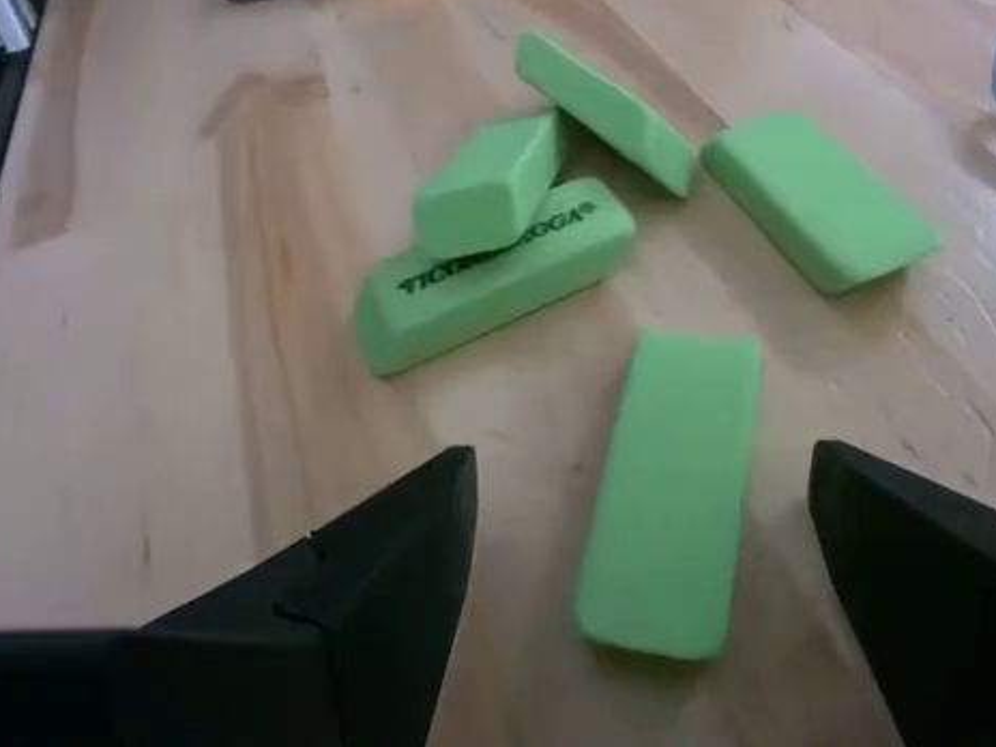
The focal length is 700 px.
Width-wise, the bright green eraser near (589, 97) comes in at 1.1 centimeters.
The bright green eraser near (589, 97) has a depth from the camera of 15.5 centimeters.
